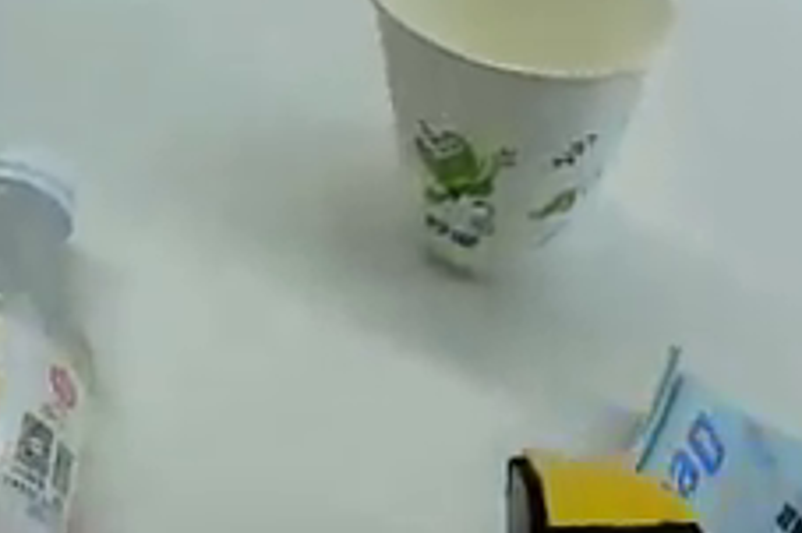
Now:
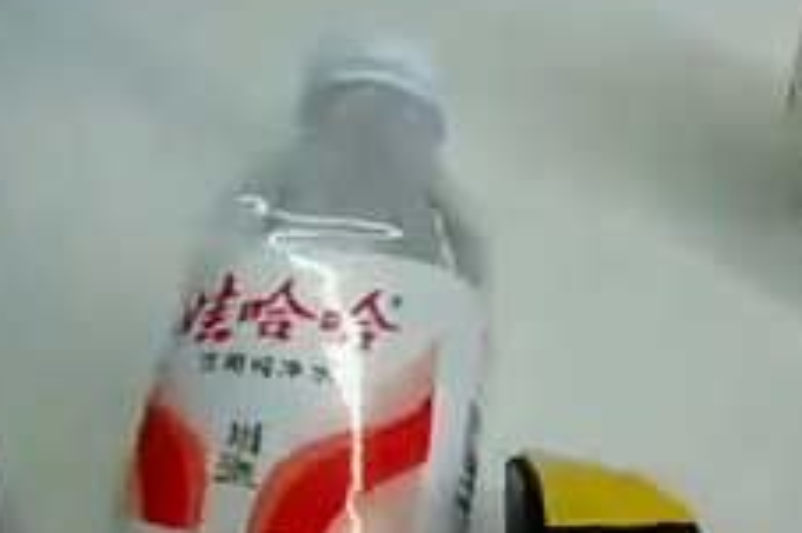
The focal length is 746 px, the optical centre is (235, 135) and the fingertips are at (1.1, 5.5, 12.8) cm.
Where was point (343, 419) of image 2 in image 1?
out of view
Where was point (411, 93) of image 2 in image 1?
[33, 185]
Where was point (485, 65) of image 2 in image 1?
[164, 157]
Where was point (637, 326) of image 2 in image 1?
[246, 367]
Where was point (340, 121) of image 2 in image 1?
out of view
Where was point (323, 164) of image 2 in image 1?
out of view
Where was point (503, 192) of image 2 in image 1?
[146, 263]
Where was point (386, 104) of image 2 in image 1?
[16, 195]
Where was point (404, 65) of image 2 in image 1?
[26, 163]
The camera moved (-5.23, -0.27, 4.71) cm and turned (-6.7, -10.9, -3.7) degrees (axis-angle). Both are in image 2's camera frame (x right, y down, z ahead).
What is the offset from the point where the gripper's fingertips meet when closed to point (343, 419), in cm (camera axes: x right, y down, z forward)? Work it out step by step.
Same point in image 1: out of view, so can't triangulate
Depth ≈ 9.5 cm
Right of the camera ≈ 1.5 cm
Down from the camera ≈ 3.8 cm
Offset = (right, down, depth) - fingertips = (1.5, 3.8, 9.5) - (1.1, 5.5, 12.8) = (0.4, -1.7, -3.3) cm
Between the fingers? maybe
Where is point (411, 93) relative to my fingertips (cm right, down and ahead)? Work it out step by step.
Same point in image 1: (33, 185)
Lens distortion: small
Corrected for the turn = (33, 185) rotated by (6.7, 10.9, 3.7) degrees = (180, 89)
Disparity in x = 180 - 411 = -231 px
Pixels from centre = 180 - 235 = -55 px
Depth = (focal length × move right - pixels from centre × move ahead) / disparity = (746 × (-5.23) - (-55) × 4.71) / (-231) = (-3901.58 - (-259.05)) / (-231) = -3642.53 / (-231) = 15.8 cm
Right of the camera = (x - centre x) × depth / focal length = (411 - 235) × 15.8 / 746 = 3.7 cm
Down from the camera = (y - centre y) × depth / focal length = (93 - 135) × 15.8 / 746 = -0.9 cm
Offset = (right, down, depth) - fingertips = (3.7, -0.9, 15.8) - (1.1, 5.5, 12.8) = (2.6, -6.4, 3.0) cm
Between the fingers? no
